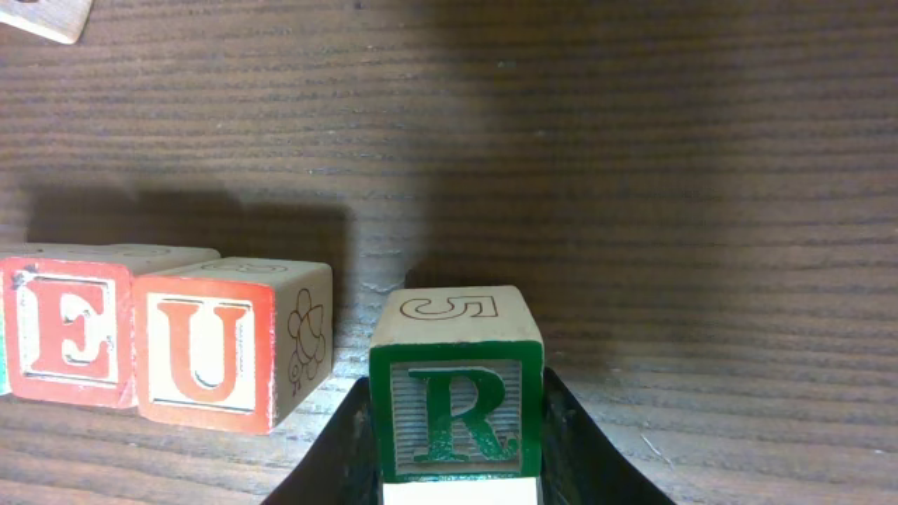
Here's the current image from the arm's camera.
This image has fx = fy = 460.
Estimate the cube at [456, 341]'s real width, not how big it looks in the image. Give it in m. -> That'd be about 0.029 m.
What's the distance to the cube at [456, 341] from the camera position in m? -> About 0.078 m from the camera.
